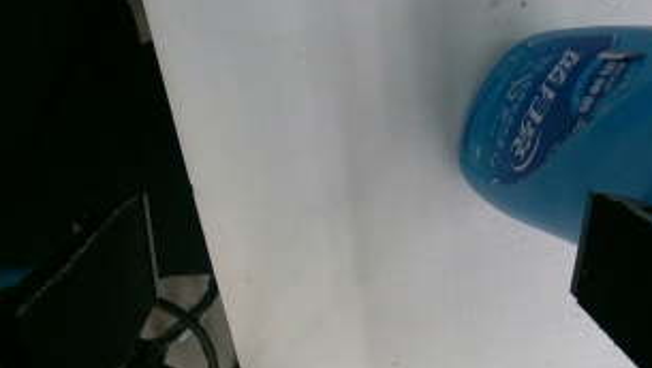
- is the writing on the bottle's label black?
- no, it's white
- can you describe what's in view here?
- a blue bottle with a dark blue label and white writing lies at the right side of a plain white surface. black gripper jaws poke in from the left and right edges. past the surface's edge on the left it's very dark, with a black cable visible near the bottom.
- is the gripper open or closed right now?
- it's open, with its two black jaws spread wide apart.
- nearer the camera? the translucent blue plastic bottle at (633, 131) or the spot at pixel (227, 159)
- the translucent blue plastic bottle at (633, 131)
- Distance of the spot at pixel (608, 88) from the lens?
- about 6.0 in
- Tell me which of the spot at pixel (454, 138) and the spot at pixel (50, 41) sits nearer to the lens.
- the spot at pixel (454, 138)
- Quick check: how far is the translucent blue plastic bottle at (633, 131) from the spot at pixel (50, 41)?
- about 13.4 in
